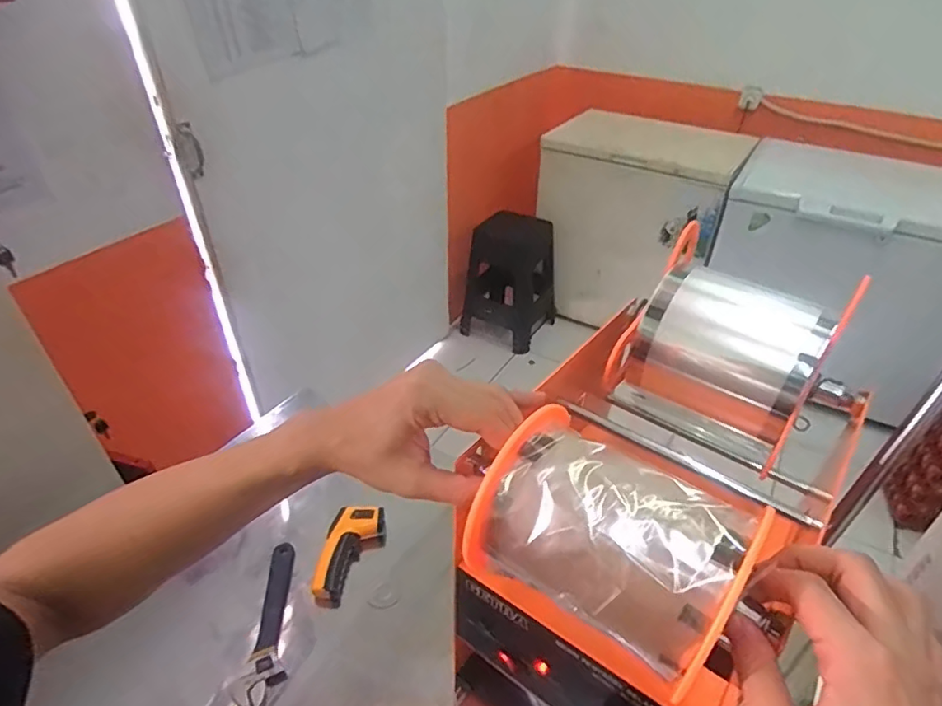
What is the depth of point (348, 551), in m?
0.827
